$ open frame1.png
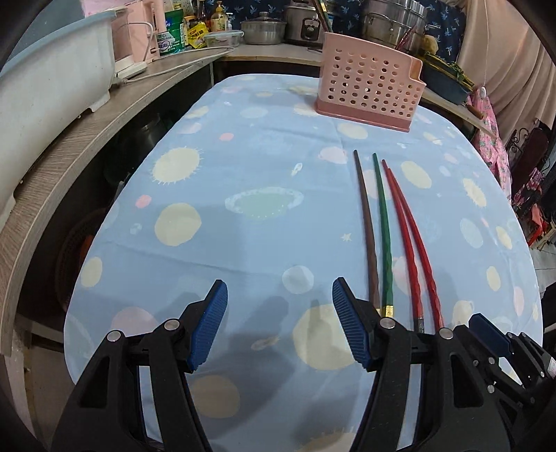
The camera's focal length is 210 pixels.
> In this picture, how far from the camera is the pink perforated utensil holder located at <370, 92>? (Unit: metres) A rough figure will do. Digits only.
0.27
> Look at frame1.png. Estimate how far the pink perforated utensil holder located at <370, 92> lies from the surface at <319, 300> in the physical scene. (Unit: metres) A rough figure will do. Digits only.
0.32
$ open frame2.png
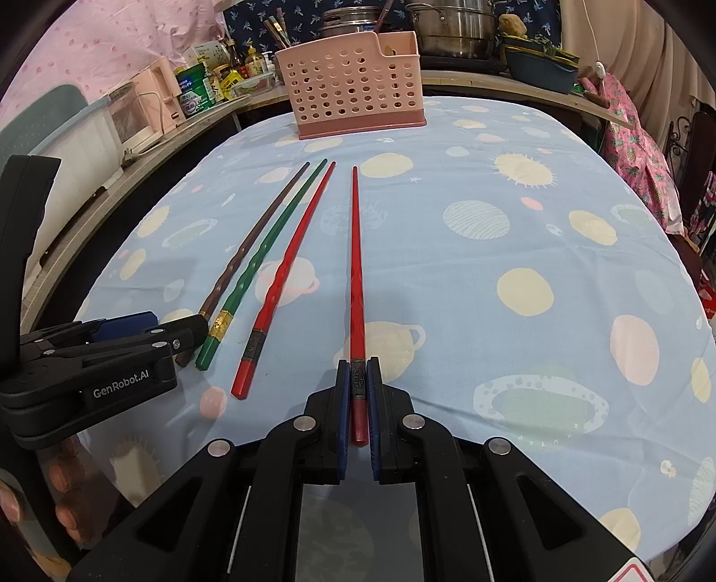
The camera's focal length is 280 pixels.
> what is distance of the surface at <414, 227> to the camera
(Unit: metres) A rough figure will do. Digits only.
0.18
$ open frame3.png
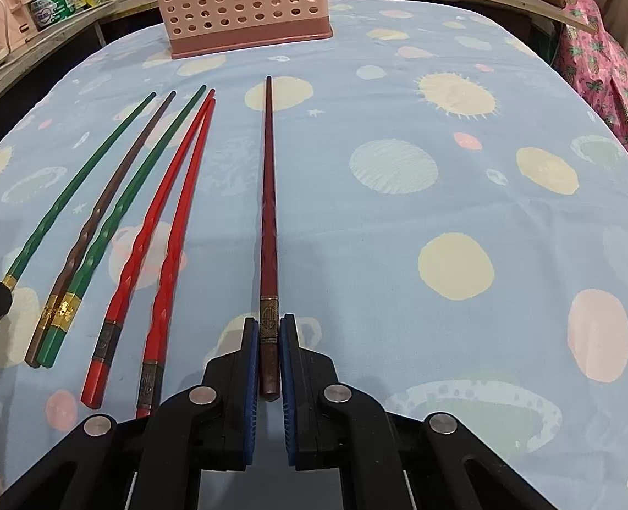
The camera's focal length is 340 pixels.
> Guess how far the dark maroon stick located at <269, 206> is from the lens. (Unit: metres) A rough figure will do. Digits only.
0.17
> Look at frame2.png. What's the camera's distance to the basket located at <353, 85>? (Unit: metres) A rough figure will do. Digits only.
0.28
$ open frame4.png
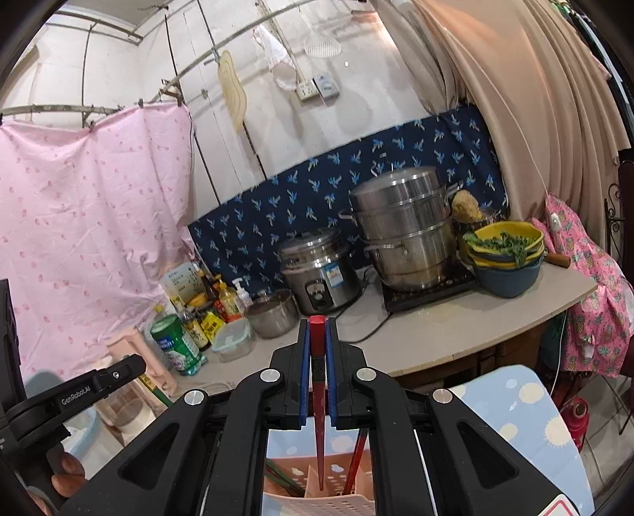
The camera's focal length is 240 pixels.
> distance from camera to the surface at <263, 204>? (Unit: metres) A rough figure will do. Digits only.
1.01
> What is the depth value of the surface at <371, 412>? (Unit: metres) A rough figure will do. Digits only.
0.07
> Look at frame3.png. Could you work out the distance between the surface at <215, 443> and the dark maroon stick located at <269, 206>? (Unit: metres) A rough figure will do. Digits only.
0.12
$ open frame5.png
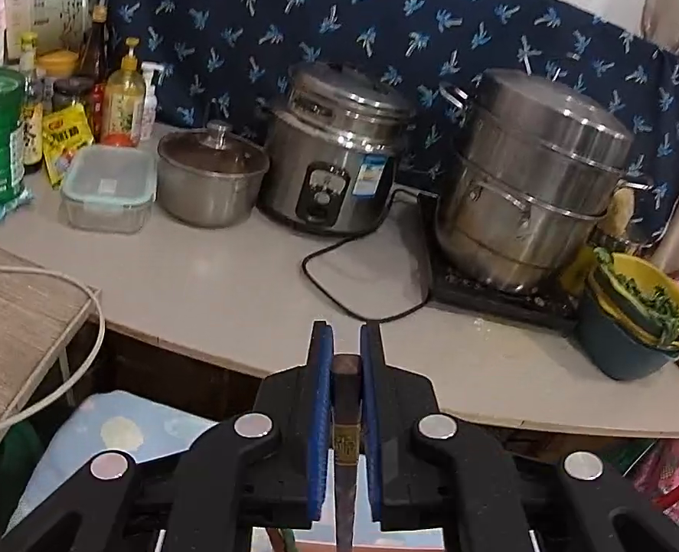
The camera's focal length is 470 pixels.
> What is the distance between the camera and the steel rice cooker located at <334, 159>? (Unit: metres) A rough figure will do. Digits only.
0.72
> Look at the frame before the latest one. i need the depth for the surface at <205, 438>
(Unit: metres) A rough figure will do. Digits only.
0.06
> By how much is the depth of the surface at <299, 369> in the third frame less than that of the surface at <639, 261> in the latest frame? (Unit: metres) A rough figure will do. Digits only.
0.69
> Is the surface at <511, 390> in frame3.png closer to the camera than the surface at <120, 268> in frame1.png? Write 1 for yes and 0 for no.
1
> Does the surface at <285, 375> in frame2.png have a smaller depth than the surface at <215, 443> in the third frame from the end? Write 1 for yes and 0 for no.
0
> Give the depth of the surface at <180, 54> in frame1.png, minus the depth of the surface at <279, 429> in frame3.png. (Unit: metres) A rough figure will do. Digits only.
0.33
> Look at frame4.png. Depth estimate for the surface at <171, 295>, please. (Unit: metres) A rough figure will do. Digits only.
0.96
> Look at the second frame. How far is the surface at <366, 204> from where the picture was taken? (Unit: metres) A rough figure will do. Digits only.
0.21
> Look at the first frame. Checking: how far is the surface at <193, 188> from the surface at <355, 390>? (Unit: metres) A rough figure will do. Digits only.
0.23
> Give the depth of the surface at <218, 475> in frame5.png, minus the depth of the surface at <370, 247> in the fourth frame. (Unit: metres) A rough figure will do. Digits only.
-0.61
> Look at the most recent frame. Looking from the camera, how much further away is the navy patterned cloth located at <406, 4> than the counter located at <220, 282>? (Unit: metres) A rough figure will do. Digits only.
0.17
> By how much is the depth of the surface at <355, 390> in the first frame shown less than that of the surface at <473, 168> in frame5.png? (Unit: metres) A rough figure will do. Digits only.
0.57
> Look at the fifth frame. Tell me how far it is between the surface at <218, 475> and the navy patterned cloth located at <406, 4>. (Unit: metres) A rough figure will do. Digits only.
0.94
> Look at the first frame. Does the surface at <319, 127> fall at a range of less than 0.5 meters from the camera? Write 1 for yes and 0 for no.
1
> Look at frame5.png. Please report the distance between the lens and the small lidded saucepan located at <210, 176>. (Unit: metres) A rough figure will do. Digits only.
0.68
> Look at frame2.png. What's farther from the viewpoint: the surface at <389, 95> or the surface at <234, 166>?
surface at <234, 166>
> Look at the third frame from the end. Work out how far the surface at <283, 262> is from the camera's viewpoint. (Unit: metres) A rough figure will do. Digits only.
0.15
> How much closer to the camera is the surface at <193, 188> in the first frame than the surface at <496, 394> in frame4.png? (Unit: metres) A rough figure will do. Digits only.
0.11
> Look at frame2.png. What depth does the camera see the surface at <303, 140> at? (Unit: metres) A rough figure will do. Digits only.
0.34
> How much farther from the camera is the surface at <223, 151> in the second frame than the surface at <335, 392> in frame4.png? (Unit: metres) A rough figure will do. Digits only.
0.33
